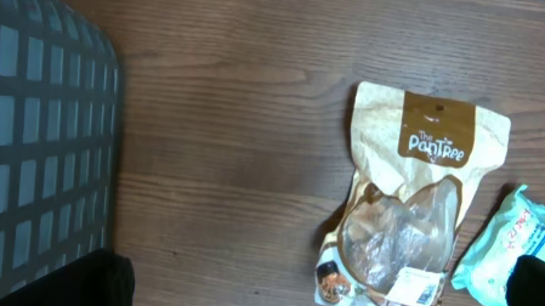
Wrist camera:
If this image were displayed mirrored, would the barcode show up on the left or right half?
left
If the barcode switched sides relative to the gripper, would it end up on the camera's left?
yes
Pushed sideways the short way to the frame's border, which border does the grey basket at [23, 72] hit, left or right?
left
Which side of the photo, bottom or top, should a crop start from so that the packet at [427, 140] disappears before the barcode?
top
